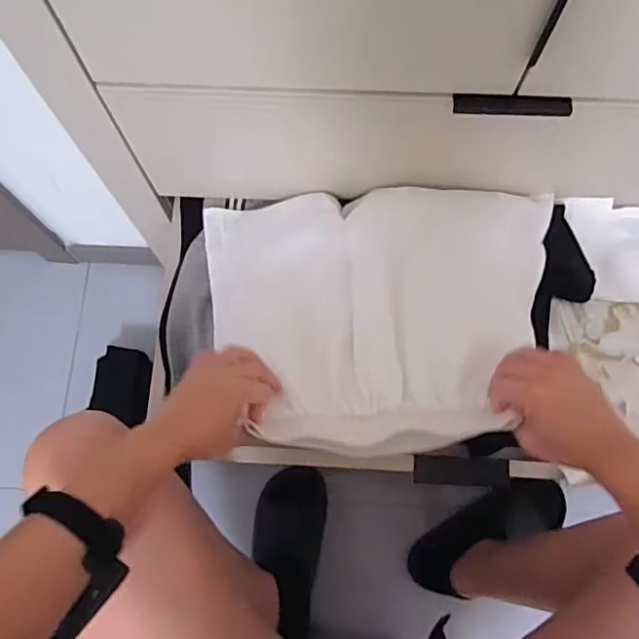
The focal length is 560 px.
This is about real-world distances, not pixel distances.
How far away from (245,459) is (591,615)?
1.263 feet

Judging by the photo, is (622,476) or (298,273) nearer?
(622,476)

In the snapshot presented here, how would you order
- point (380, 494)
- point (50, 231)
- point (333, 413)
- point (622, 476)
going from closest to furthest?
point (622, 476) < point (333, 413) < point (50, 231) < point (380, 494)

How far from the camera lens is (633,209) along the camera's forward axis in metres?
0.686

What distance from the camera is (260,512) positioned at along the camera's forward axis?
0.828 metres

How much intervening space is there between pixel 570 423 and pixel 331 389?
225mm

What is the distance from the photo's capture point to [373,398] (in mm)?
561

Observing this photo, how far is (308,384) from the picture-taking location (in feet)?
1.887

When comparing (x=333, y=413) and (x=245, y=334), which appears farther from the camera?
(x=245, y=334)

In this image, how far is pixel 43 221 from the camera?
2.790ft

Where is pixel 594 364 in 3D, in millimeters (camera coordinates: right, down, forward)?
(324, 53, 656)

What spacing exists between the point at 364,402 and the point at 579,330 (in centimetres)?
29.5

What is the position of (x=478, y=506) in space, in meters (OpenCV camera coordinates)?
(0.239, 0.280, 0.837)

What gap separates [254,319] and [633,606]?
1.501 ft

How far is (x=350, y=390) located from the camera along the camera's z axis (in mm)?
569

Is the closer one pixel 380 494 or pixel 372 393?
pixel 372 393

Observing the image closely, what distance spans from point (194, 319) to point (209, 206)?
148 millimetres

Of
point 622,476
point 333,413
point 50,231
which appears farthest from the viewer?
point 50,231

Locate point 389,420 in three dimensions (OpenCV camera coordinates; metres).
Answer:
(0.068, 0.099, 0.547)

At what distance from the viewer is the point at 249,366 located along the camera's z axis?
545 mm

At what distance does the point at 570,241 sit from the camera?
67.5 centimetres

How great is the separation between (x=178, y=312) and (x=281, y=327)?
0.503ft

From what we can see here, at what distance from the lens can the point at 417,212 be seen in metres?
0.639
